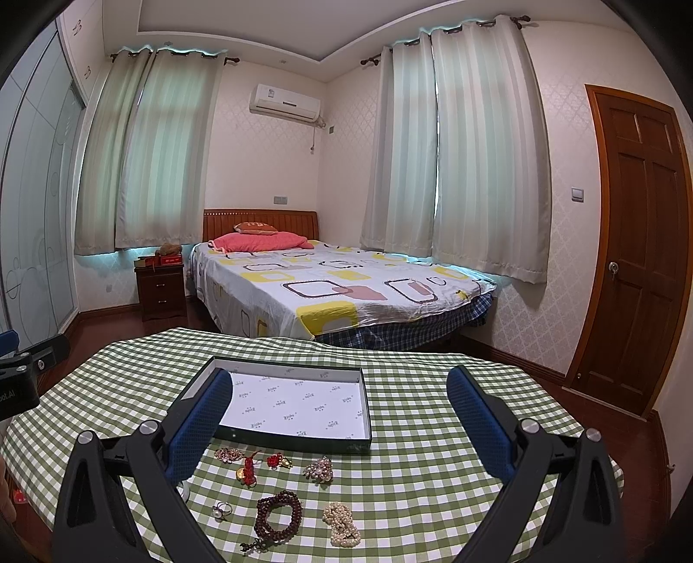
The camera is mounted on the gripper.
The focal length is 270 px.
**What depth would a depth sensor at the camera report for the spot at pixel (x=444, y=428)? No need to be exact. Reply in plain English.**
I'd estimate 0.4 m.

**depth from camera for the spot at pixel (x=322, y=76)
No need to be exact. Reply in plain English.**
Roughly 2.4 m.

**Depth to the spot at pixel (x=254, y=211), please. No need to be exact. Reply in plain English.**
Around 2.6 m.

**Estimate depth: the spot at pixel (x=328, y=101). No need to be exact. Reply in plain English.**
2.7 m from the camera.

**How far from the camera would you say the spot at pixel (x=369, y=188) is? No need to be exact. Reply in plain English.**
Approximately 2.2 m.

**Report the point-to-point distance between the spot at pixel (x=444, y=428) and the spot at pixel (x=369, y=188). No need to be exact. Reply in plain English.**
Estimated: 2.2 m.

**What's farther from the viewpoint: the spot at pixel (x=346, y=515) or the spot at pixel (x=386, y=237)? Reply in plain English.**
The spot at pixel (x=386, y=237) is the more distant one.

